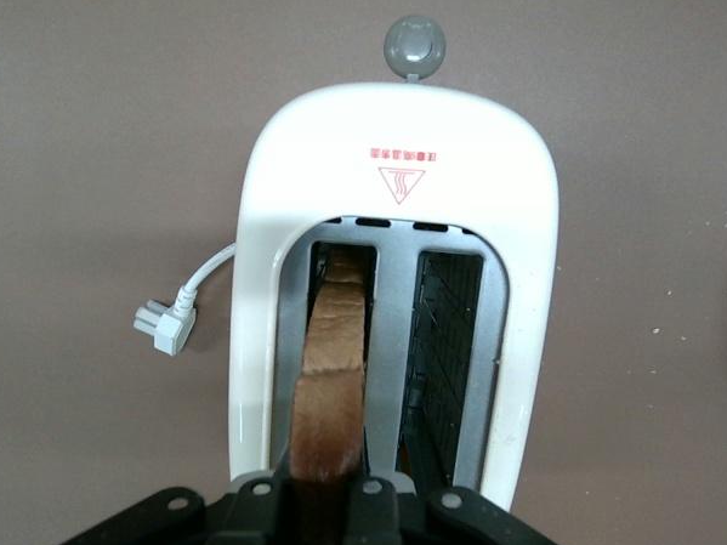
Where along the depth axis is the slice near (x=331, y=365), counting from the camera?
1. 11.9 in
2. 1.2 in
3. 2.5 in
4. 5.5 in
4
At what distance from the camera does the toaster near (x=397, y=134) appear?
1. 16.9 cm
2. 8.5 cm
1
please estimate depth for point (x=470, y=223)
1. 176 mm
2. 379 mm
1
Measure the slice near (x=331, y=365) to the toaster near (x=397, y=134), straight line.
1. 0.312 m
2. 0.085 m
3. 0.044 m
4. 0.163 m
2
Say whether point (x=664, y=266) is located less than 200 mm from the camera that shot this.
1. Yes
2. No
2
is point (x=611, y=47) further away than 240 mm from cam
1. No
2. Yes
2
